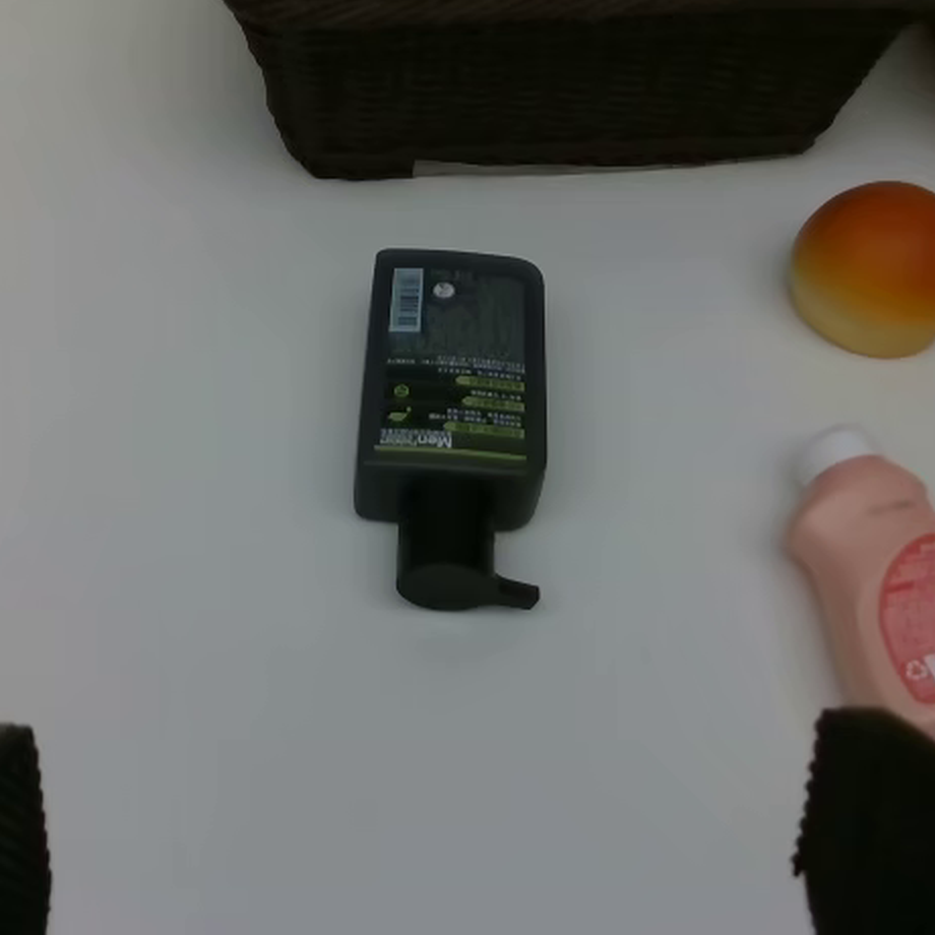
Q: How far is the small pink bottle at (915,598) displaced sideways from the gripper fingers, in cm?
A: Looks like 16.1 centimeters right.
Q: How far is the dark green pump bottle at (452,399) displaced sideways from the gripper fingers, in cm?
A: Looks like 1.9 centimeters right.
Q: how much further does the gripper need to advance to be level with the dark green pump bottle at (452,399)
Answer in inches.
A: Something like 11.4 inches.
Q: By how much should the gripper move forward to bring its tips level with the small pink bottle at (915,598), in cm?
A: 23.4 centimeters from the fingertips.
